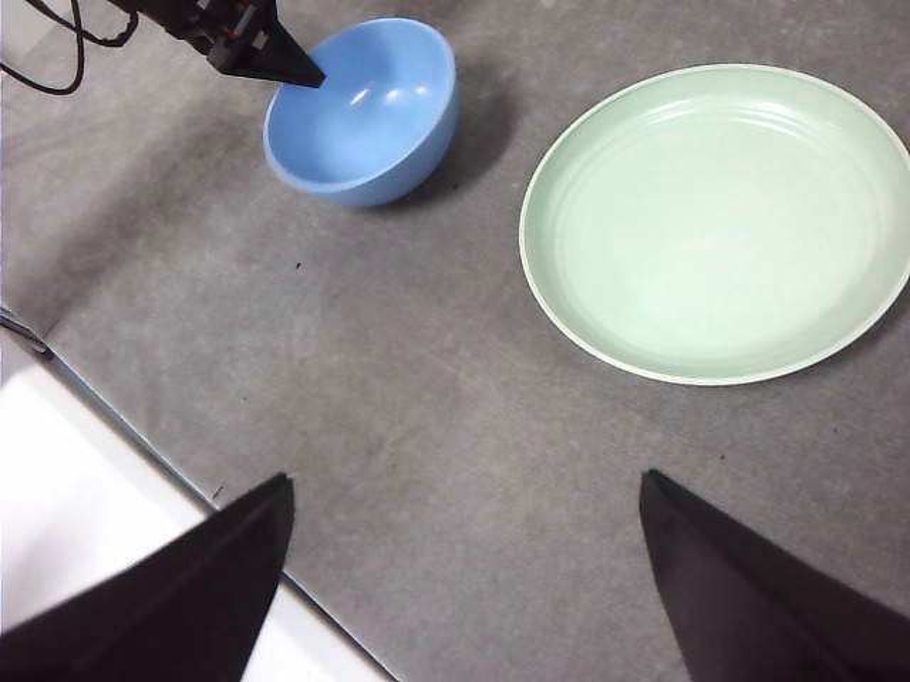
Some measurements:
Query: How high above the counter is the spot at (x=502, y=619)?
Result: Approx. 0 millimetres.
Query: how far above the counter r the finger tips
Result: Approx. 210 millimetres.
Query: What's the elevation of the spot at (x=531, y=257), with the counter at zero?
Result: Approx. 20 millimetres.
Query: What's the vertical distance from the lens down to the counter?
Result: Approx. 329 millimetres.
